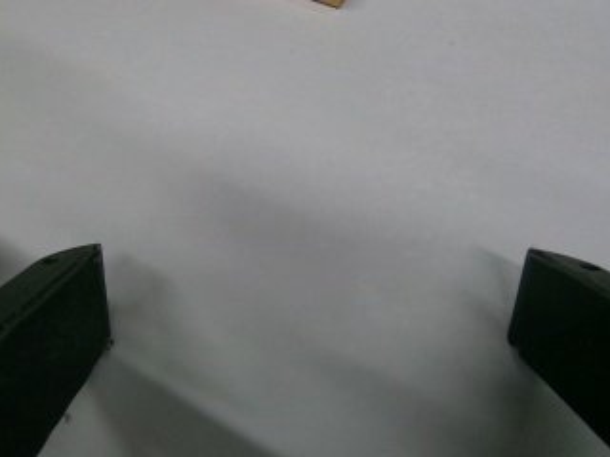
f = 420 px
**Question:** Distance of point (593,56) from the lens in inches? Round it.
**Answer:** 6

**Question:** Give me the range from the camera to point (235,75). Measure in inches. Round it.
**Answer:** 5

**Question:** Find which of point (473,301) and point (399,115) lies farther from the camera.
**Answer:** point (399,115)

**Question:** how far away is point (300,362) from the camera in this shot
Measure in inches. Round it.
**Answer:** 4

**Question:** What depth would a depth sensor at the camera report for point (304,256) in inches? Round it.
**Answer:** 4

**Question:** Depth reading at point (485,332) in inches? Round it.
**Answer:** 4

**Question:** Measure point (300,362) to point (399,115), straight line. Measure in inches. Round it.
**Answer:** 3

